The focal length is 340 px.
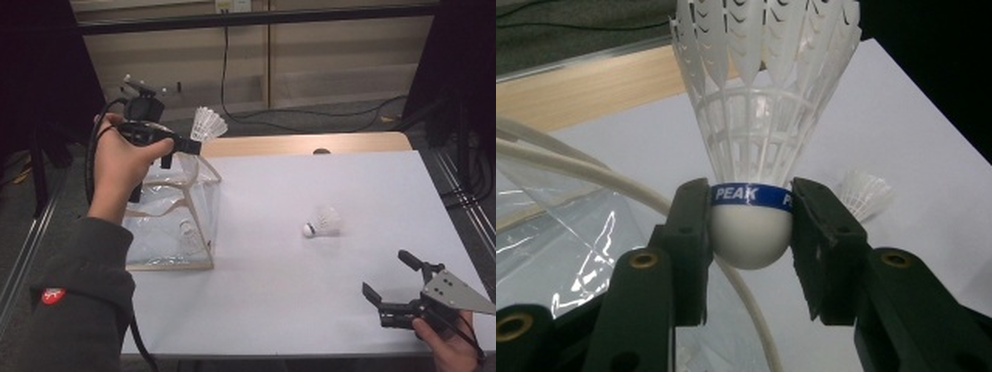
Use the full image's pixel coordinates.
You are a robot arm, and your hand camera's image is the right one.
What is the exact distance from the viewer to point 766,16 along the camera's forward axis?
77 millimetres

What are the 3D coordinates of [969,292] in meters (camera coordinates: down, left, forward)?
(0.130, -0.275, 0.432)

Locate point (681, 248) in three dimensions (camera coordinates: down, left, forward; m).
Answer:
(0.014, 0.014, 0.074)

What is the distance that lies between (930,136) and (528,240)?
1.854 ft

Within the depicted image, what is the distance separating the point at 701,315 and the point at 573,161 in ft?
0.36

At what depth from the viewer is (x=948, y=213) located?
48.2cm

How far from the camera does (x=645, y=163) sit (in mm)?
370

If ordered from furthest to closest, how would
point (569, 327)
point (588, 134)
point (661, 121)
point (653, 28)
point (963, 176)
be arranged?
1. point (653, 28)
2. point (963, 176)
3. point (661, 121)
4. point (588, 134)
5. point (569, 327)

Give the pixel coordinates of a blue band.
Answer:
(750, 195)

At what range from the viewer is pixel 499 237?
0.29 m

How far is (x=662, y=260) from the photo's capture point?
0.225ft

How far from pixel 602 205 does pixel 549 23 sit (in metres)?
1.28

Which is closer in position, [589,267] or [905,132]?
[589,267]

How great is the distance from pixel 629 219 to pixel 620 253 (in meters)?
0.04

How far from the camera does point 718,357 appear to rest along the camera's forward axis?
306 mm

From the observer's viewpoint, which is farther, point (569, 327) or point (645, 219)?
point (645, 219)

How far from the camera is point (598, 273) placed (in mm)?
305

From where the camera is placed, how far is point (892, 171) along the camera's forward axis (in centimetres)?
48.5
